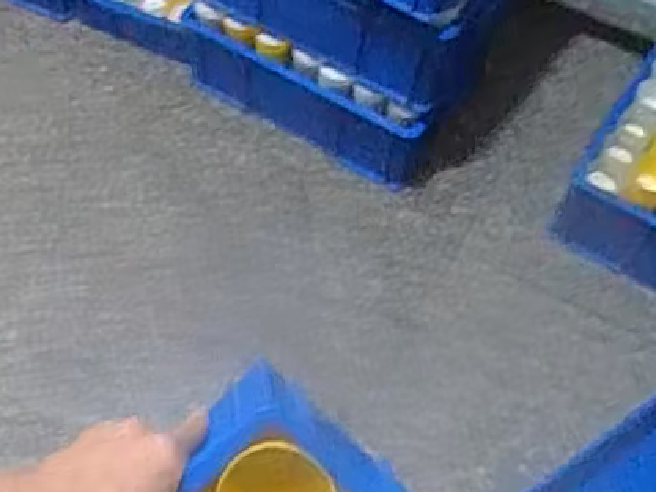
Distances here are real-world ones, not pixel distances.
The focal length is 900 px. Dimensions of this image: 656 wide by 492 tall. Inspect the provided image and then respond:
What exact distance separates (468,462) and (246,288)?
1.419 ft

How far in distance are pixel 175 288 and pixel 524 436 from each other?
58.3 cm

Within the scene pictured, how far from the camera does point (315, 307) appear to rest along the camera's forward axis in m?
1.46

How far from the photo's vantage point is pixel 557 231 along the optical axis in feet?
5.19

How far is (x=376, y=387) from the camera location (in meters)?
1.40

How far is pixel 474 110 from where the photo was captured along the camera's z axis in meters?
2.00

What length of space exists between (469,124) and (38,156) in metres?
0.93

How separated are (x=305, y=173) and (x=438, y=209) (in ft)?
0.77

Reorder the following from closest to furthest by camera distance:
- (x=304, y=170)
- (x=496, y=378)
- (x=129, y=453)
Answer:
(x=129, y=453)
(x=496, y=378)
(x=304, y=170)

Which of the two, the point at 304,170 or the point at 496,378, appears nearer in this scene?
the point at 496,378

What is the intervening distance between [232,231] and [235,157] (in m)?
0.15

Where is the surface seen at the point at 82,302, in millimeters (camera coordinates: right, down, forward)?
(-392, 90, 1410)

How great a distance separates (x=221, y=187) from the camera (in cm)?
155.4

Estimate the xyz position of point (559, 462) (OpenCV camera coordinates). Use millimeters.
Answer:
(335, 318, 1348)

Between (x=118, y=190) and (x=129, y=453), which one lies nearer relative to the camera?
(x=129, y=453)

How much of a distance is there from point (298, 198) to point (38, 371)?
51.5cm

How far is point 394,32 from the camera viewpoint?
1392 millimetres

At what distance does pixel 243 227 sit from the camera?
4.947ft

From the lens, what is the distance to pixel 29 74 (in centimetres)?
162.2

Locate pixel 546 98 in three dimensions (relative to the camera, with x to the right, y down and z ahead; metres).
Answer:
(0.409, -0.278, 1.754)

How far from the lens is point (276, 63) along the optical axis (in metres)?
1.55

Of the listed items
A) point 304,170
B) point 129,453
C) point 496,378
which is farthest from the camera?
point 304,170
